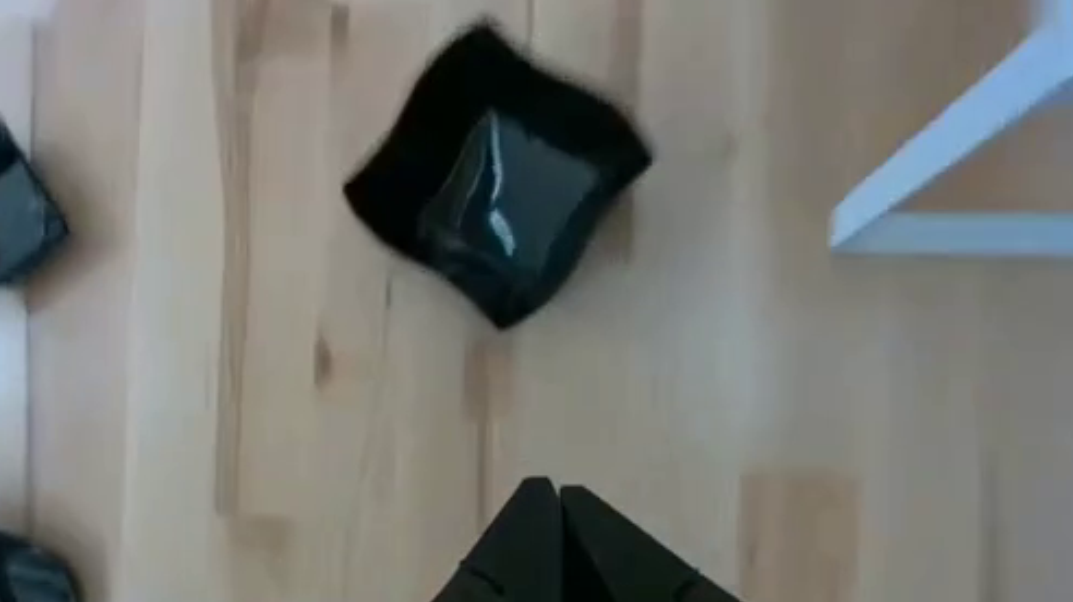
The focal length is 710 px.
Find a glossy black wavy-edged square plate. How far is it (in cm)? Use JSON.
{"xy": [502, 166], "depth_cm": 28.7}
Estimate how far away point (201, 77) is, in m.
0.31
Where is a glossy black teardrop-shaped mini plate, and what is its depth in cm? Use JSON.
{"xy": [3, 581], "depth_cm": 30.7}
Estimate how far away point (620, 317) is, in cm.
28.2
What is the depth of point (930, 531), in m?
0.26
